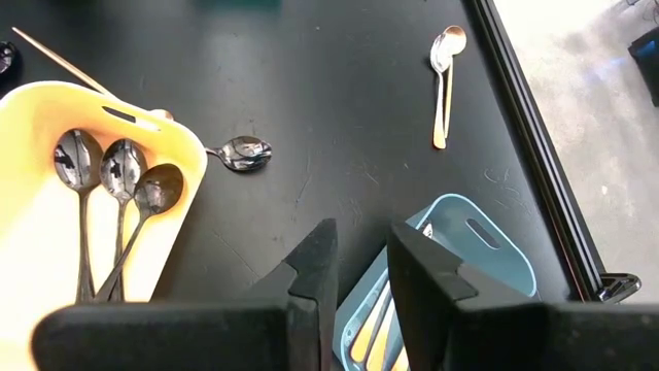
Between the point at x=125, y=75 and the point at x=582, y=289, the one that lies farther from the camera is the point at x=582, y=289.
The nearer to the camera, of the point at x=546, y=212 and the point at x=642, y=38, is the point at x=546, y=212.
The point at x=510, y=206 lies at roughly 0.462 m from the camera.
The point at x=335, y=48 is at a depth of 0.436 m.
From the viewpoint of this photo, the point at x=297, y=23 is 0.429 m away.
